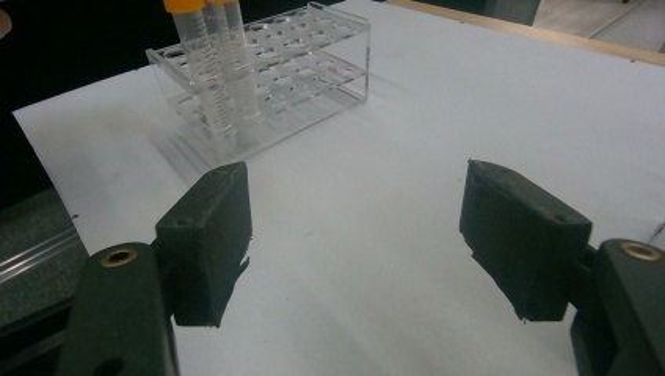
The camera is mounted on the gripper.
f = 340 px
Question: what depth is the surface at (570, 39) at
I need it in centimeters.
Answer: Estimated at 45.2 centimeters.

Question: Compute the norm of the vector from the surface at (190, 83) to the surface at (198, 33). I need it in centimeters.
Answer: About 3.0 centimeters, straight-line.

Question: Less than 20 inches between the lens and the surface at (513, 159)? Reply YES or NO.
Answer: YES

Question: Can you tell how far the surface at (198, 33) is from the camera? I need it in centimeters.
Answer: Somewhere near 20.0 centimeters.

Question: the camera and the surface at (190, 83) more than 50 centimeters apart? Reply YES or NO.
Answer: NO

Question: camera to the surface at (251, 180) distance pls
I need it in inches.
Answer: 9.8 inches or so.

